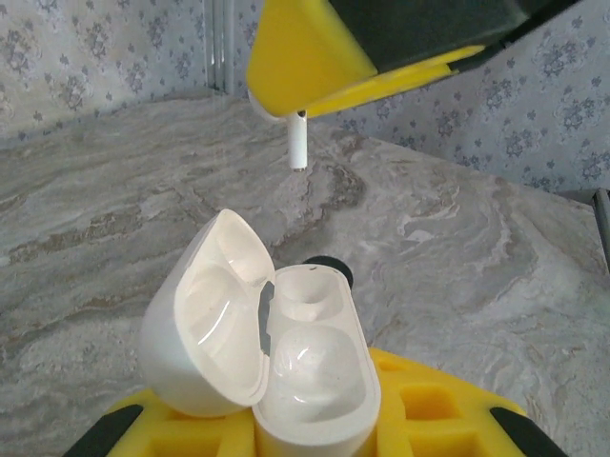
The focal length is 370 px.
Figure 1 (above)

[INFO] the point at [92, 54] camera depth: 0.548 m
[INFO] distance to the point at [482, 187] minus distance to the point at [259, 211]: 0.117 m
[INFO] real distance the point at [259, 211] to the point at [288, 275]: 0.336 m
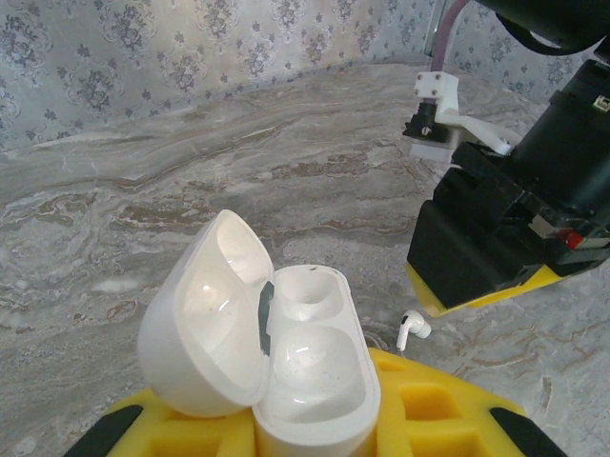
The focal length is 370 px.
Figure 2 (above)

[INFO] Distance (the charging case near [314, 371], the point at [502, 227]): 0.149 m
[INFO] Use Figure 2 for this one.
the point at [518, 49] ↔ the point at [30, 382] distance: 0.840 m
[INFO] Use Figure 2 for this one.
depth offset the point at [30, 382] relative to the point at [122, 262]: -0.074 m
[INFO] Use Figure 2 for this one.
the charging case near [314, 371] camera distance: 0.063 m
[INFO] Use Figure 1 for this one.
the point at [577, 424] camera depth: 0.265 m
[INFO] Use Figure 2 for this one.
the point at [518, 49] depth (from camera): 0.680 m
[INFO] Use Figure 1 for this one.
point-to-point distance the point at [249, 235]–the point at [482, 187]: 0.528 m
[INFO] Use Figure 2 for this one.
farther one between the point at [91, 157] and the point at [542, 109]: The point at [542, 109]
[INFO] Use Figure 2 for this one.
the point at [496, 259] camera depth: 0.178 m
